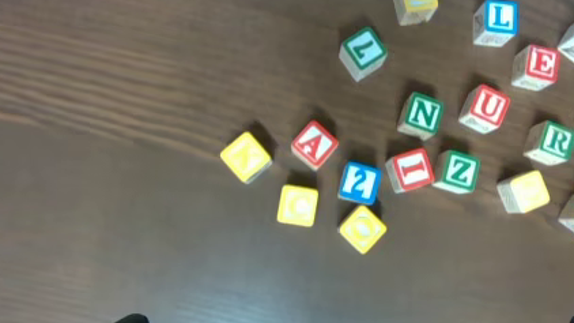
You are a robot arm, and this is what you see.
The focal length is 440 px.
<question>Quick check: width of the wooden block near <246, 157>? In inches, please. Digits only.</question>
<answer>1.2</answer>
